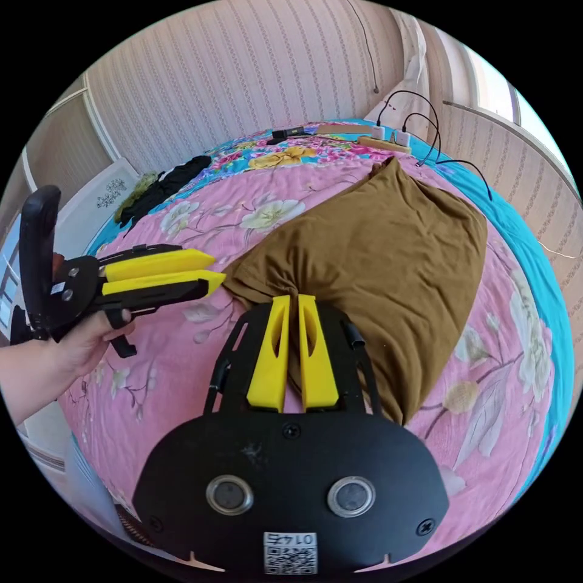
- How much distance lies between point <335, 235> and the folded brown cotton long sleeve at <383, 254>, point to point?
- 51 millimeters
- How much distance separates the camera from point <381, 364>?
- 109 millimeters
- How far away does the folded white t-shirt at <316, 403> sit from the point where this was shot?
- not found
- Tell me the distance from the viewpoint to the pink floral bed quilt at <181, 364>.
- 142 millimeters
